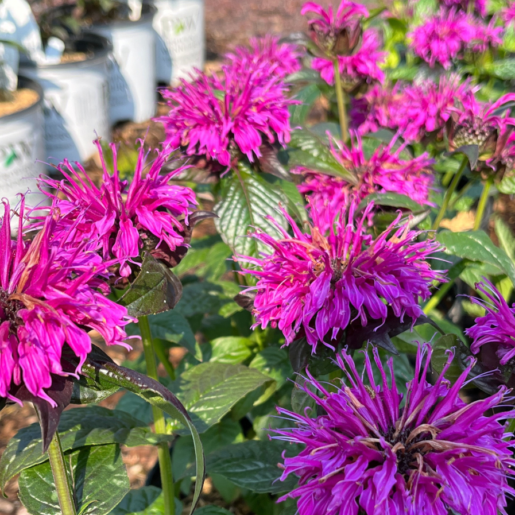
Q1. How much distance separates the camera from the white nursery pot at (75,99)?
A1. I'd say 176.3 centimetres.

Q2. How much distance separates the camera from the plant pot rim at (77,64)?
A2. I'd say 173.1 centimetres.

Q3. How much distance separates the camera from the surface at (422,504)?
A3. I'd say 56.7 centimetres.

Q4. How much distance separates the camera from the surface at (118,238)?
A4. I'd say 67.4 centimetres.

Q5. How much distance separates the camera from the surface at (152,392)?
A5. I'd say 58.9 centimetres.

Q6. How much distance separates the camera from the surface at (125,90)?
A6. I'd say 204.2 centimetres.

